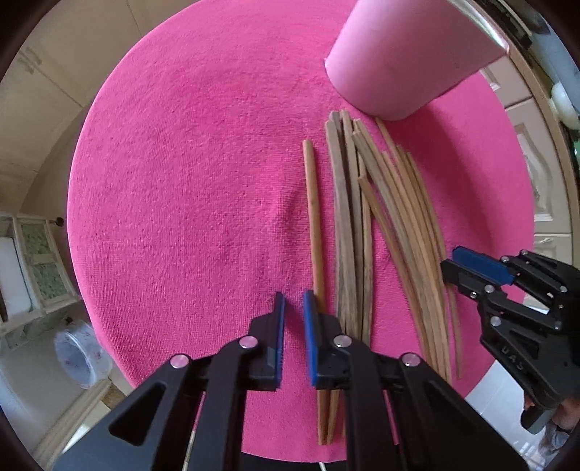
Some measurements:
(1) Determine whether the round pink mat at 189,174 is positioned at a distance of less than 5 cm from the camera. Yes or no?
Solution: No
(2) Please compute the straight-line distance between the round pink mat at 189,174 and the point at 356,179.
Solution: They're about 8.9 cm apart.
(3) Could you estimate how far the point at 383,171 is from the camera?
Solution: 11.4 cm from the camera.
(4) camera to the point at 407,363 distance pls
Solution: Maybe 6.2 cm.
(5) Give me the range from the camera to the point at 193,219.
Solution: About 10.3 cm.
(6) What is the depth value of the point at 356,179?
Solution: About 11.4 cm from the camera.
